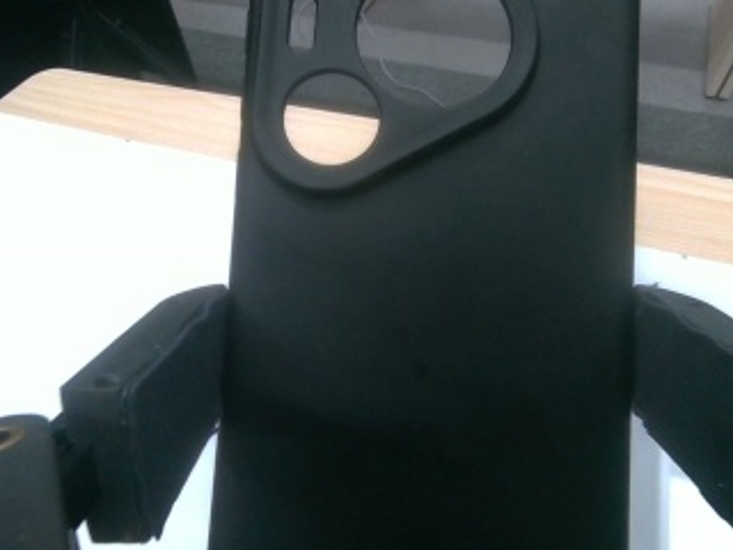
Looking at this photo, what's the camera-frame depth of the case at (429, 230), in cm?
Maybe 8.7 cm.
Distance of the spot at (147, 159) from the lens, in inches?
The spot at (147, 159) sits about 15.0 in away.
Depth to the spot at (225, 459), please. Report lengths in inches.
3.5 in or so.
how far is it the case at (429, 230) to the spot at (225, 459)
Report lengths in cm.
That's roughly 5.4 cm.
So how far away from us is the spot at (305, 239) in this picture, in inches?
About 3.5 in from the camera.
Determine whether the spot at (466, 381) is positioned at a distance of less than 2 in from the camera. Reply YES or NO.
NO
